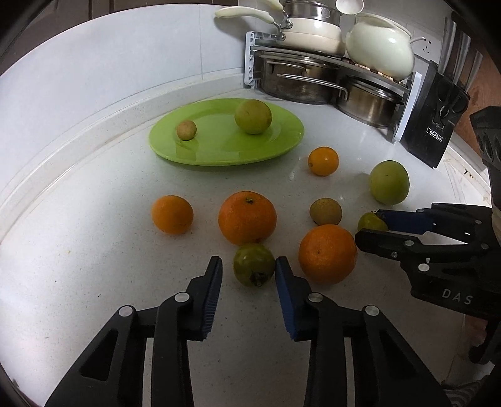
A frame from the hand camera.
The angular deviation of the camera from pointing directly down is 42 degrees.
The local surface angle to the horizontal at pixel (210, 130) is 1 degree.
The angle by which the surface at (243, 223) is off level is 41 degrees.
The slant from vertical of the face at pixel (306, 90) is 11 degrees.
